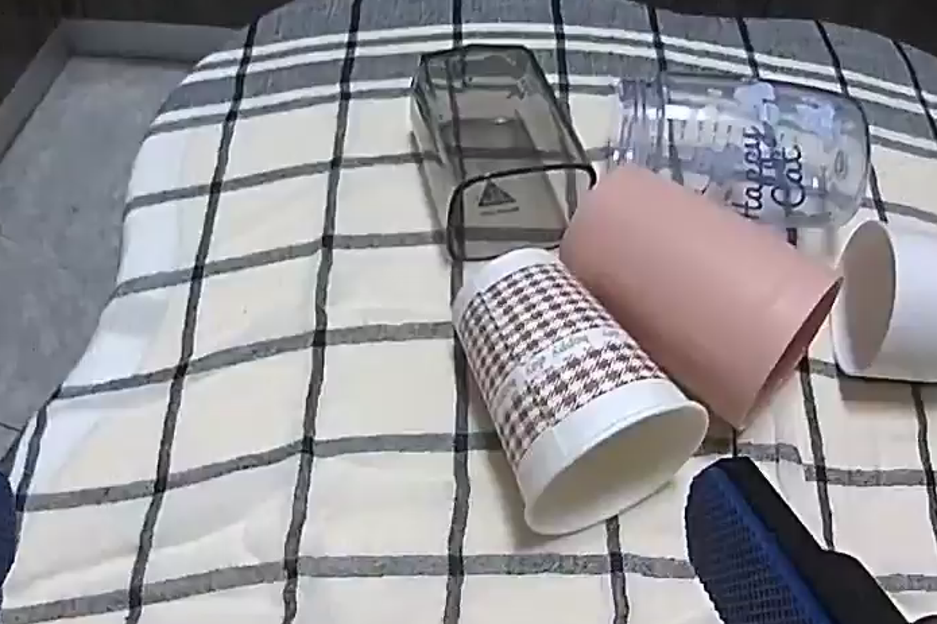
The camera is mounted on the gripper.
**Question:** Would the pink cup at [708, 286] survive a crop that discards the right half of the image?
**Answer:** no

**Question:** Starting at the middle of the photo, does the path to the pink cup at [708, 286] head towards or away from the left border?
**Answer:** away from

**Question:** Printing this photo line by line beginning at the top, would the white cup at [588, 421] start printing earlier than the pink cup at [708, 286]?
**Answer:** no

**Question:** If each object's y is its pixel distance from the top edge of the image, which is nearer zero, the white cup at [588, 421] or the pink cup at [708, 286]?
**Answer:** the pink cup

